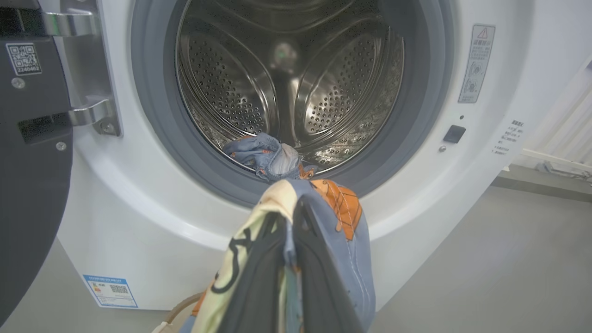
is point x=505, y=185 further away than 200 cm from cam
a) No
b) Yes
a) No
Give me the depth of point x=181, y=151.
a) 53.3 cm
b) 24.9 cm
c) 36.5 cm
d) 78.0 cm
b) 24.9 cm
please estimate depth for point x=114, y=32
a) 83.4 cm
b) 38.9 cm
c) 18.2 cm
d) 8.5 cm
c) 18.2 cm
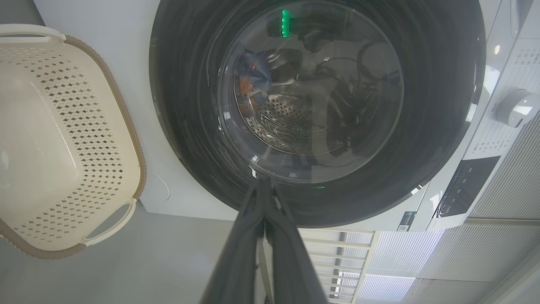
is point x=366, y=25 further away than 70 cm from cam
a) No
b) Yes
a) No
Give me the depth of point x=317, y=187.
a) 39.0 cm
b) 72.1 cm
a) 39.0 cm
please estimate depth for point x=348, y=188
a) 167.9 cm
b) 37.8 cm
c) 79.7 cm
d) 17.9 cm
b) 37.8 cm
